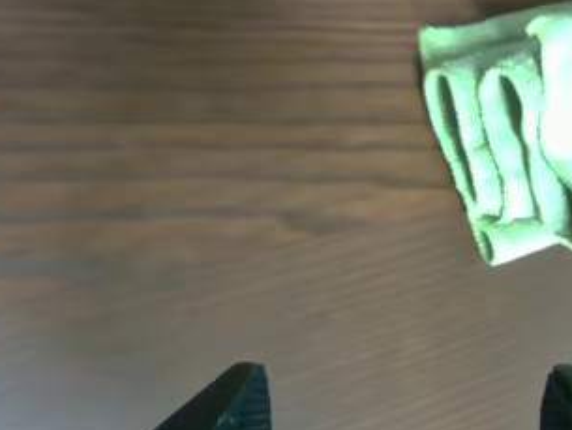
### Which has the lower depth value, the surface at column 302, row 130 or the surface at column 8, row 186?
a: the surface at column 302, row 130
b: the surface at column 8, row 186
b

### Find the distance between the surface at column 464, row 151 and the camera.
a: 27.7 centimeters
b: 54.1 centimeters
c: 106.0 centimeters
a

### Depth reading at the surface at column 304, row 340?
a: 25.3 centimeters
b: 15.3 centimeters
a

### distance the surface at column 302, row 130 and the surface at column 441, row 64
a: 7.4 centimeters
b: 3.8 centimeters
a

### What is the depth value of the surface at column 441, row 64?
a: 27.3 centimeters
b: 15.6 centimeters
a

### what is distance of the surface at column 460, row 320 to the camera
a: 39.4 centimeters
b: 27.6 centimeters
b

